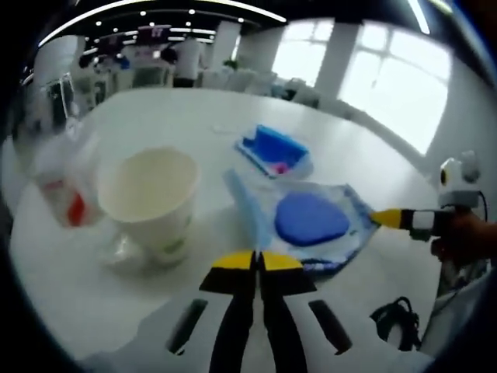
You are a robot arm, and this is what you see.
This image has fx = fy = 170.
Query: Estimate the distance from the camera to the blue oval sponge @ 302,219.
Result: Approximately 16.0 centimeters
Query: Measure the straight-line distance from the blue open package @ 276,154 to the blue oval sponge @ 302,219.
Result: Approximately 15.9 centimeters
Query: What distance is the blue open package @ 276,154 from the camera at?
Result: Approximately 29.2 centimeters
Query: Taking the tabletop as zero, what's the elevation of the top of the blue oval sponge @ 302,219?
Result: Approximately 3.8 centimeters
